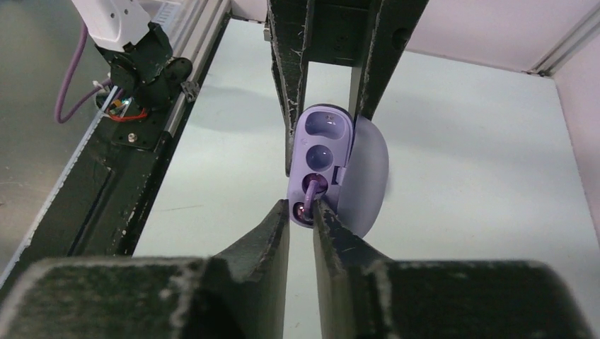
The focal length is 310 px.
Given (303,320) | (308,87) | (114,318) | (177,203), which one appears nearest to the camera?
(114,318)

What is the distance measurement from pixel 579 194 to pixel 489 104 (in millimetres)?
217

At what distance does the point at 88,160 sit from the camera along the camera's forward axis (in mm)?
471

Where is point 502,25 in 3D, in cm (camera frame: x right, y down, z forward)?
(41.1, -30.0, 62.0)

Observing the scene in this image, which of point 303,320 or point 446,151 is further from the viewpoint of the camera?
point 446,151

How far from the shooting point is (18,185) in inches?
17.59

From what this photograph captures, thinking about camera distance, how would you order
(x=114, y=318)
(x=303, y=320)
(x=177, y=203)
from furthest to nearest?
(x=177, y=203)
(x=303, y=320)
(x=114, y=318)

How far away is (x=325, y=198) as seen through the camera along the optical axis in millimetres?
145

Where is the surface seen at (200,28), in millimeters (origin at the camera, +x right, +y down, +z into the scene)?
(-208, -291, 618)

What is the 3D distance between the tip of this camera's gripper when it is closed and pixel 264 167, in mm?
352

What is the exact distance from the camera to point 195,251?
1.411ft

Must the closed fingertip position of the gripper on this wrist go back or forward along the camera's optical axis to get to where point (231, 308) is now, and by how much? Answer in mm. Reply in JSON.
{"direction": "back", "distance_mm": 111}

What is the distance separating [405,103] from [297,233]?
0.326 metres

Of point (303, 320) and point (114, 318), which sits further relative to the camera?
point (303, 320)

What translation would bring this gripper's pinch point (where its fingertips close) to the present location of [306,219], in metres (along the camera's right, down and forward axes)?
(0.002, 0.007, 0.003)

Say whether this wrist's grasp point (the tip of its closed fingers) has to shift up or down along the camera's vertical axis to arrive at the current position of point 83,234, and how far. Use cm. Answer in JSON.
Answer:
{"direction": "down", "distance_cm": 7.2}

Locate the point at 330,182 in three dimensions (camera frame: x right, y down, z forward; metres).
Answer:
(0.013, 0.005, 0.142)

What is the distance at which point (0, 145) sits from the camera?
1.551 ft

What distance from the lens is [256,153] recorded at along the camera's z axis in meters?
0.505

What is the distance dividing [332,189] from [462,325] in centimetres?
11.3

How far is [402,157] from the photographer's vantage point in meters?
0.526

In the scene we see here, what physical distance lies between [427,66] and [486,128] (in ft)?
0.569

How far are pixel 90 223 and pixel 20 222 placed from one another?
0.305 ft

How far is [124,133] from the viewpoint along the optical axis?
492mm

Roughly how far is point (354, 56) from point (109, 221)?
1.420 feet

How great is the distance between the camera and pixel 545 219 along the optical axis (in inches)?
19.58

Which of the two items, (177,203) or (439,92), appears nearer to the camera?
(177,203)
